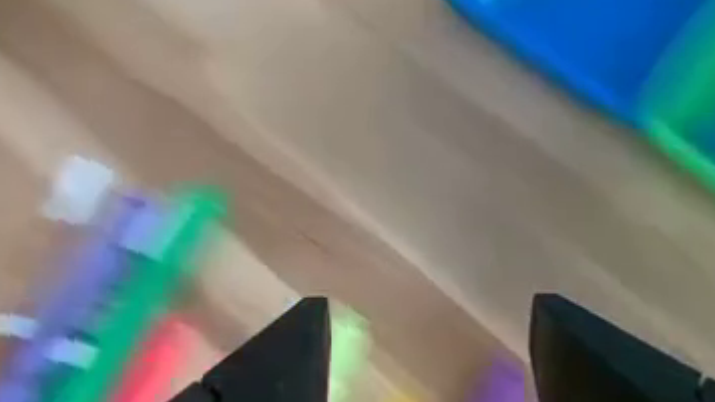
The range from the camera to the spot at (350, 378) is 27.9 centimeters.
The spot at (203, 240) has a depth from the camera of 30.0 centimeters.
The z-distance from the camera to the spot at (352, 290) is 28.3 centimeters.
The range from the camera to the spot at (217, 157) is 30.4 centimeters.
Measured from the camera, the spot at (442, 157) sits behind the spot at (557, 350) by 19.1 centimeters.
